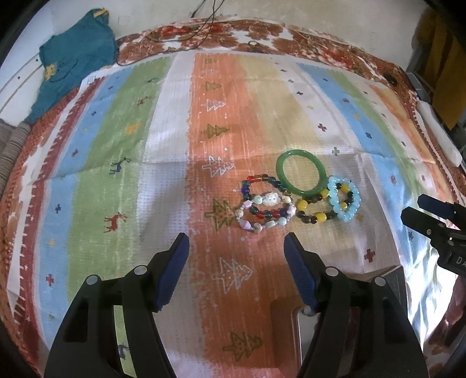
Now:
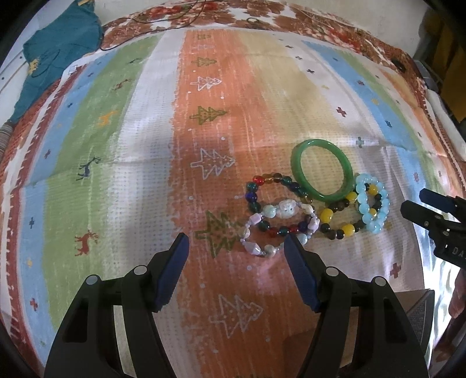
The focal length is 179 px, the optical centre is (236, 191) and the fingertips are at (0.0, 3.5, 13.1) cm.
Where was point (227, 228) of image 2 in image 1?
[227, 211]
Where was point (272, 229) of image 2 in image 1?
[260, 213]
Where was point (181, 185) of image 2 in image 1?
[195, 181]
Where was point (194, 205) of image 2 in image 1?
[204, 194]
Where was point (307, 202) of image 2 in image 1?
[286, 194]
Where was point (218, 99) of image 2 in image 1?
[222, 119]
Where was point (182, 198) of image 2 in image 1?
[196, 189]
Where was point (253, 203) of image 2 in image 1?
[246, 194]
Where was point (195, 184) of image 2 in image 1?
[205, 180]
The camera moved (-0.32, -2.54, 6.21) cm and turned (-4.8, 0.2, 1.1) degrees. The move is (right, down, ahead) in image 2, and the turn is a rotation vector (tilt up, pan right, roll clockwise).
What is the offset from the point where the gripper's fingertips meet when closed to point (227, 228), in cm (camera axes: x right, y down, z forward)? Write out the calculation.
Same point in image 1: (227, 211)
Lens distortion: small
Corrected for the turn = (227, 211) rotated by (4.8, -0.2, -1.1) degrees = (227, 196)
Parallax in y = 196 − 228 = -32 px
Pixels from centre = 196 − 191 = 5 px
Depth = (focal length × move down − pixels from centre × move ahead) ÷ parallax = (179 × (-2.54) − 5 × 6.21) ÷ (-32) = (-454.66 − 31.05) ÷ (-32) = -485.71 ÷ (-32) = 15.2 cm
Right of the camera = (x − centre x) × depth ÷ focal length = (227 − 236) × 15.2 ÷ 179 = -0.8 cm
Down from the camera = (y − centre y) × depth ÷ focal length = (228 − 191) × 15.2 ÷ 179 = 3.1 cm
From the fingertips = (right, down, depth) − fingertips = (-0.8, 3.1, 15.2) − (0.0, 3.5, 13.1) = (-0.8, -0.4, 2.1) cm
Would the fingertips close on that exact spot? no
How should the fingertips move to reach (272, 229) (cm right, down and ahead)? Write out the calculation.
Same point in image 1: (260, 213)
Lens distortion: small
Corrected for the turn = (260, 213) rotated by (4.8, -0.2, -1.1) degrees = (259, 197)
Parallax in y = 197 − 229 = -32 px
Pixels from centre = 197 − 191 = 6 px
Depth = (focal length × move down − pixels from centre × move ahead) ÷ parallax = (179 × (-2.54) − 6 × 6.21) ÷ (-32) = (-454.66 − 37.26) ÷ (-32) = -491.92 ÷ (-32) = 15.4 cm
Right of the camera = (x − centre x) × depth ÷ focal length = (272 − 236) × 15.4 ÷ 179 = 3.1 cm
Down from the camera = (y − centre y) × depth ÷ focal length = (229 − 191) × 15.4 ÷ 179 = 3.3 cm
From the fingertips = (right, down, depth) − fingertips = (3.1, 3.3, 15.4) − (0.0, 3.5, 13.1) = (3.1, -0.2, 2.3) cm
Would the fingertips close on that exact spot? no
